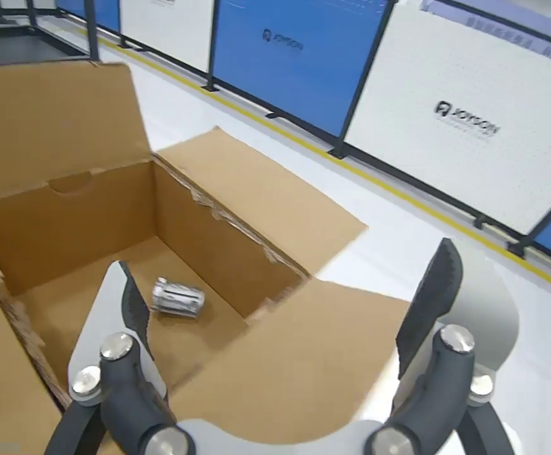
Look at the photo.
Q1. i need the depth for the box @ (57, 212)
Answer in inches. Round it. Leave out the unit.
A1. 16

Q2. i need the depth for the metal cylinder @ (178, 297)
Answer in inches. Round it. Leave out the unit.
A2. 16

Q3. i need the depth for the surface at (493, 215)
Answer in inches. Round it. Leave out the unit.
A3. 79

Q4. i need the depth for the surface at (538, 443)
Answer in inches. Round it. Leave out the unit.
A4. 38

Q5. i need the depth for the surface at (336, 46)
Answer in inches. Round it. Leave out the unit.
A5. 83

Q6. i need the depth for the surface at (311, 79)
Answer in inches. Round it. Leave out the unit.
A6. 90

